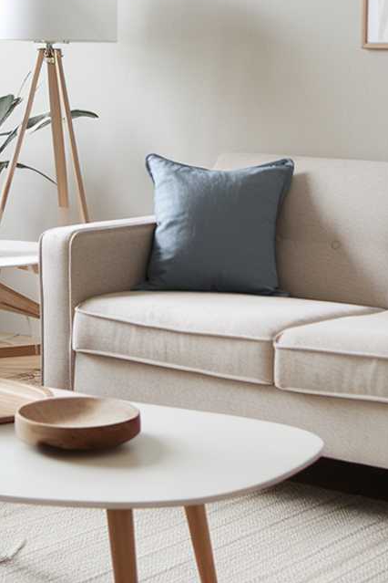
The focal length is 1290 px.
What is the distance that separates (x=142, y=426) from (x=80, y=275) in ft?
3.81

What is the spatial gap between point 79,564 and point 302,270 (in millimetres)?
1286

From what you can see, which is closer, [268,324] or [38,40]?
[268,324]

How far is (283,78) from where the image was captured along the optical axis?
4.15m

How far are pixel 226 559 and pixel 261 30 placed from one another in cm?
194

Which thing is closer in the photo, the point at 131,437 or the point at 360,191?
the point at 131,437

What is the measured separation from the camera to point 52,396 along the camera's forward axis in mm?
2606

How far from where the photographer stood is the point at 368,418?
3.08m

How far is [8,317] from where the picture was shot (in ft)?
16.7

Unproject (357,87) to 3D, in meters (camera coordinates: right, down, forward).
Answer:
(0.51, -0.64, 3.99)

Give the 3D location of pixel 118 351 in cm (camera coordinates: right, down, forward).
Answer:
(-20, 16, 348)

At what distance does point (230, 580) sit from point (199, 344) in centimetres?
73

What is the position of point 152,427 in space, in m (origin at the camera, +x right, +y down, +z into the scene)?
(-0.08, 0.25, 2.48)

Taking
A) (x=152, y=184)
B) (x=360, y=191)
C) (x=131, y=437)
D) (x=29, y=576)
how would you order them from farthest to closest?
1. (x=152, y=184)
2. (x=360, y=191)
3. (x=29, y=576)
4. (x=131, y=437)

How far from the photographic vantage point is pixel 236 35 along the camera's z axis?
4.24 metres

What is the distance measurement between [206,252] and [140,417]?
1278mm

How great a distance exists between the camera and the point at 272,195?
377 cm

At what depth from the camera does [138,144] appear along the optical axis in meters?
4.54

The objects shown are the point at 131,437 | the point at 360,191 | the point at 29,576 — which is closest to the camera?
the point at 131,437

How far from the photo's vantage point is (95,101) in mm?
4643

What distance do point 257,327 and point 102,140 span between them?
160cm

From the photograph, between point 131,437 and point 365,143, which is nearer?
point 131,437

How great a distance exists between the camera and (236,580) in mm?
2762
